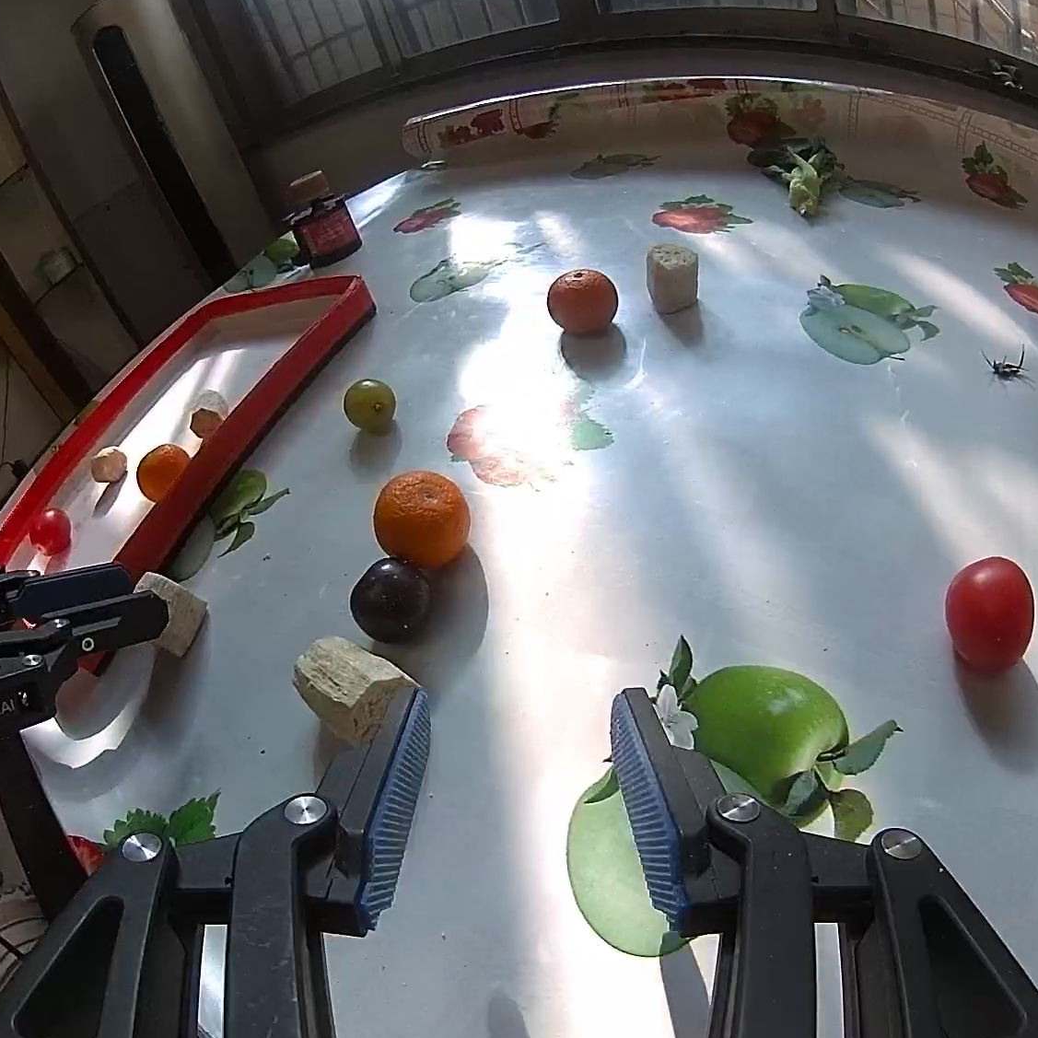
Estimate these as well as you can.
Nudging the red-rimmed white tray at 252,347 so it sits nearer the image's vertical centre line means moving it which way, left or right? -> right
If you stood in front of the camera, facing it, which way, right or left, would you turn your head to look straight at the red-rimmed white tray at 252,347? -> right
